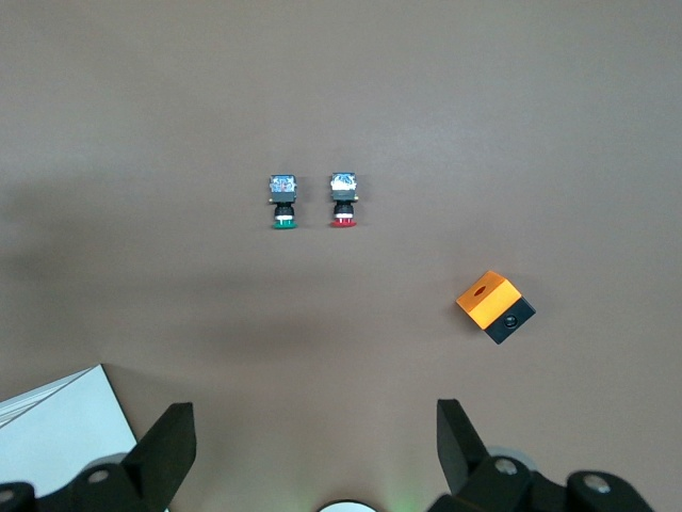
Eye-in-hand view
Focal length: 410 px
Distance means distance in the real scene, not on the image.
Distance from pixel (67, 222) to pixel (39, 398)? Answer: Just about 26.6 centimeters.
I'd like the distance from the camera to pixel (405, 115). Answer: Close to 61.1 centimeters.
Not the pixel distance, the real one: how far is pixel (198, 412) from pixel (405, 115)? Answer: It's about 58.5 centimeters.
What depth would a depth sensor at the camera report for pixel (375, 430)? Answer: Close to 68.9 centimeters.
What's the camera's distance to pixel (198, 412)? Answer: Roughly 69.2 centimeters from the viewpoint.
Range to pixel (153, 50)? Answer: It's 60.6 centimeters away.
